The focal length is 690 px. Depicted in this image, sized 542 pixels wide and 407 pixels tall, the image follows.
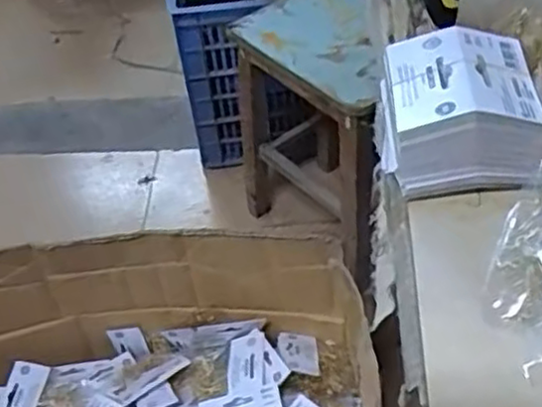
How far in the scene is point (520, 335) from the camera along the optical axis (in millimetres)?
403

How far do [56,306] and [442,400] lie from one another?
679 mm

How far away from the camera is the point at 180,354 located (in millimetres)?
938

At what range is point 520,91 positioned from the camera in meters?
0.472

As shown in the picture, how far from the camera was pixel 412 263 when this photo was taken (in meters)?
0.455

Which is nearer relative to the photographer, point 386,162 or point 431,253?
point 431,253

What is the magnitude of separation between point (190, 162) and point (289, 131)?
29.3 centimetres

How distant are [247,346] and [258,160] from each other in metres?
0.552

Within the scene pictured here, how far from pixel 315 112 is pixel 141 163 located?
1.618 ft

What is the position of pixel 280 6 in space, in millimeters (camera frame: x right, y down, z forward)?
(17, -356, 1257)

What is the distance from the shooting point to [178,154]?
1.685 meters

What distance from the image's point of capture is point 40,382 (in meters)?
0.946

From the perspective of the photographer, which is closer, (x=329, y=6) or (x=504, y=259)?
(x=504, y=259)

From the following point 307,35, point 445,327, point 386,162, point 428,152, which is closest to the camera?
point 445,327

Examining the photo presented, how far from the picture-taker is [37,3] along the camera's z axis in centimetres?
234.9

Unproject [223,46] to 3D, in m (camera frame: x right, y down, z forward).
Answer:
(-0.095, -0.316, 1.395)

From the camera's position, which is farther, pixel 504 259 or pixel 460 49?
pixel 460 49

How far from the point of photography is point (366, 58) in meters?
1.046

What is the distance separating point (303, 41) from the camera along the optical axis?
3.818ft

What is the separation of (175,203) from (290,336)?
2.315 ft

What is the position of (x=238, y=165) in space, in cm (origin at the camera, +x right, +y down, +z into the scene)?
(-7.4, -8.7, 157.8)

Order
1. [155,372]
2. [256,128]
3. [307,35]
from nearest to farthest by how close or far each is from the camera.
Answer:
[155,372] < [307,35] < [256,128]

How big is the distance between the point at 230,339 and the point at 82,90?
5.298 ft
